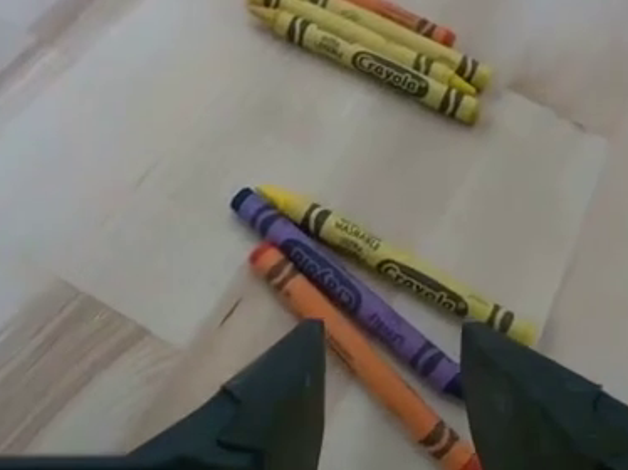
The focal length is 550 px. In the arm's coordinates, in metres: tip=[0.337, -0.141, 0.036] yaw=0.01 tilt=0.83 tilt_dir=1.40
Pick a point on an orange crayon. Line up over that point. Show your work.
Orange crayon: at (450, 449)
Spot straight below the gripper: (356, 388)
Gap right in the picture ≈ 0.024 m
Gap up in the picture ≈ -0.015 m
Picture right, in the arm's axes = (cos(yaw), sin(yaw)) = (cos(0.01), sin(0.01)) = (1.000, 0.010)
Picture up, in the arm's axes = (-sin(yaw), cos(yaw)) = (-0.010, 1.000)
Move = gap right × picture right + gap up × picture up = 0.024 × (1.000, 0.010) + (-0.015) × (-0.010, 1.000) = (0.024, -0.015) m
Target = tip + move = (0.337, -0.141) + (0.024, -0.015) = (0.361, -0.156) m
Distance to move = √(0.024² + (-0.015)²) = 0.028 m
Already lined up (within 0.02 m)? 0.028 ≥ 0.02, so no
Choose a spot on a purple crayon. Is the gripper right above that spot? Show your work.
Purple crayon: at (350, 294)
Spot straight below the gripper: (356, 388)
Gap right in the picture ≈ -0.003 m
Gap up in the picture ≈ 0.026 m
Picture right, in the arm's axes = (cos(yaw), sin(yaw)) = (cos(0.01), sin(0.01)) = (1.000, 0.010)
Picture up, in the arm's axes = (-sin(yaw), cos(yaw)) = (-0.010, 1.000)
Move = gap right × picture right + gap up × picture up = -0.003 × (1.000, 0.010) + 0.026 × (-0.010, 1.000) = (-0.003, 0.026) m
Target = tip + move = (0.337, -0.141) + (-0.003, 0.026) = (0.334, -0.115) m
Distance to move = √((-0.003)² + 0.026²) = 0.026 m
Lined up (within 0.02 m)? 0.026 ≥ 0.02, so no
